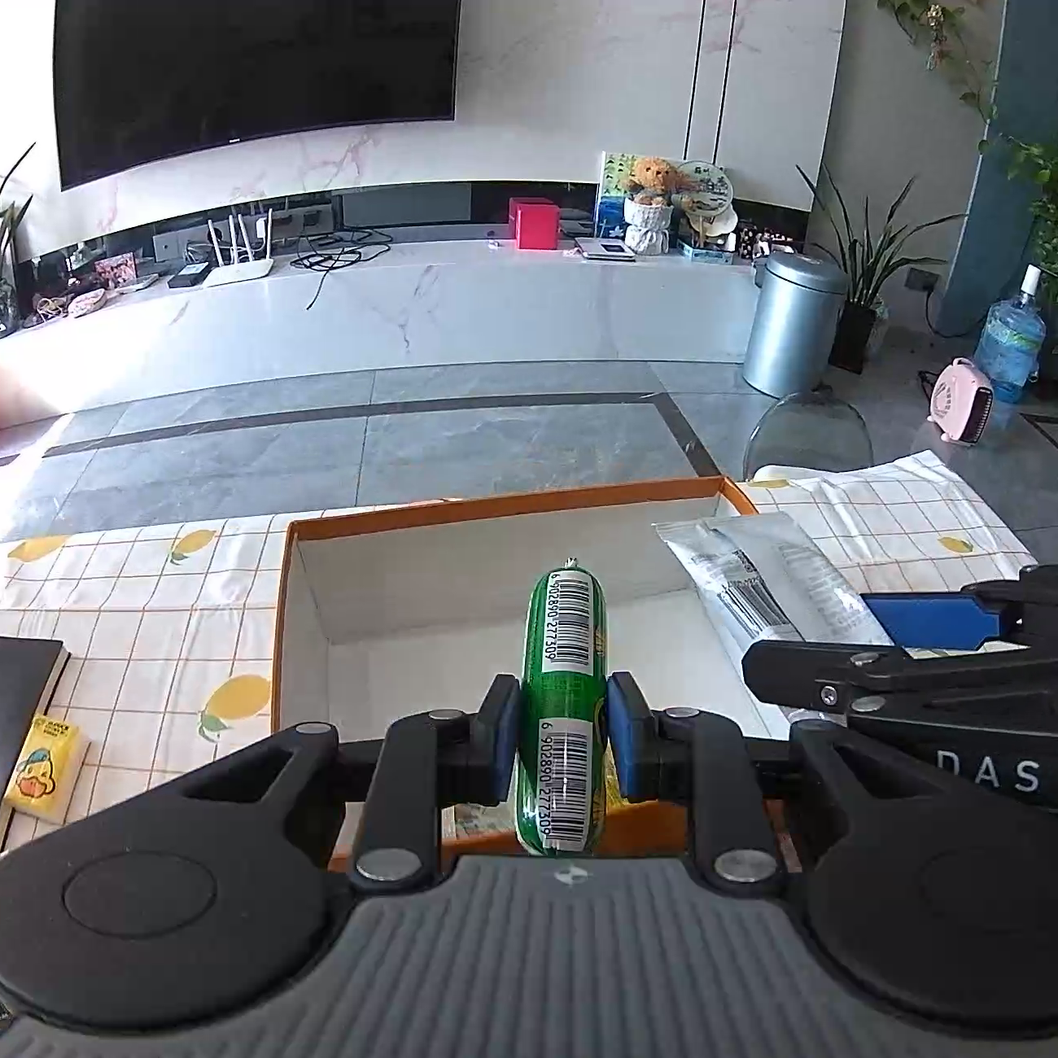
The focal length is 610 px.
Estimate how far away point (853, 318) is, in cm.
179.9
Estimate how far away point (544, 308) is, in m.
1.58
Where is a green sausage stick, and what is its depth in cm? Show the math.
Location: (566, 652)
Edge pixels: (524, 706), (602, 709)
Apparent span = √((602 - 524)² + (709 - 706)²) = 78 px
True span ≈ 1.8 cm
Distance from the camera = focal length × true span / apparent span = 610 × 1.8 / 78 = 14.1 cm
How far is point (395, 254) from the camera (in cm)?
150.2
